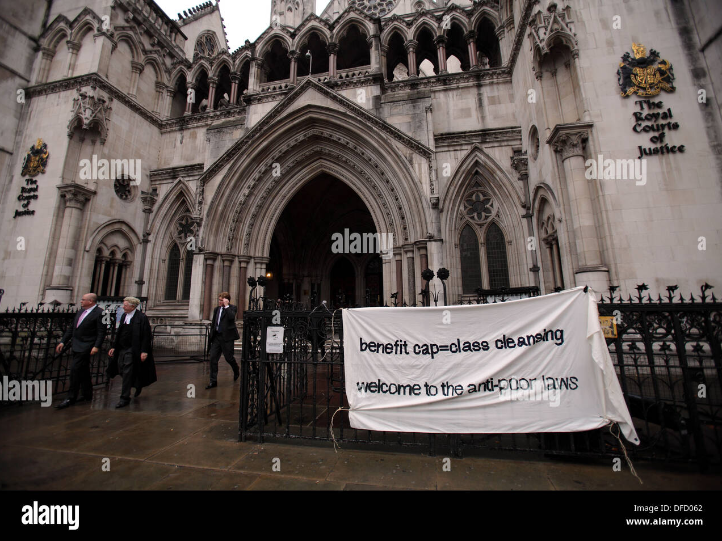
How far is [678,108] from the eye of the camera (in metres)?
8.14

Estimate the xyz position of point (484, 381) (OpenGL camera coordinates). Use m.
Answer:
(1.37, -1.23, -3.47)

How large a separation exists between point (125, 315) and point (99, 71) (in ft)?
49.8

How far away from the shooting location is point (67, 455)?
347 cm

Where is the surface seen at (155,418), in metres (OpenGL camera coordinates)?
(-3.14, -2.26, -4.82)

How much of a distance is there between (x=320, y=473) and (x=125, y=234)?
56.5ft

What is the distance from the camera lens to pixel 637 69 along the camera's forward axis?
8.48 metres

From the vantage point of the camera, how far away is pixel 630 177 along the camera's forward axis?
26.3ft

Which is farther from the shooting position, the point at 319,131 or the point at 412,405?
the point at 319,131

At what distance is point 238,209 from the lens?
1439cm

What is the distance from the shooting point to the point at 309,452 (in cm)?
360

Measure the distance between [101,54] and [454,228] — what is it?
18.1 metres

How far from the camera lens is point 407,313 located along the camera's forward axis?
3.74 metres

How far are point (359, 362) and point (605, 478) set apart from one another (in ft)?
8.51

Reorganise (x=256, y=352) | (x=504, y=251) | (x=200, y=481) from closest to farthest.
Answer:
(x=200, y=481) → (x=256, y=352) → (x=504, y=251)

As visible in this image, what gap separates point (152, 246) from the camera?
1617cm

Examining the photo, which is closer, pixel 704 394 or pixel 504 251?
pixel 704 394

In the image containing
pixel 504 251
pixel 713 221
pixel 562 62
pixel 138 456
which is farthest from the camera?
pixel 504 251

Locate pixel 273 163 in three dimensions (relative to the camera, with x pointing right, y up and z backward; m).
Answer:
(-4.05, 4.96, -14.56)

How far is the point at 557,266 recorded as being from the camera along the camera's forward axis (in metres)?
10.2

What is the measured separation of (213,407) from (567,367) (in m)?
5.36

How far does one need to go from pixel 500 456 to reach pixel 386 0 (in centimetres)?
3217
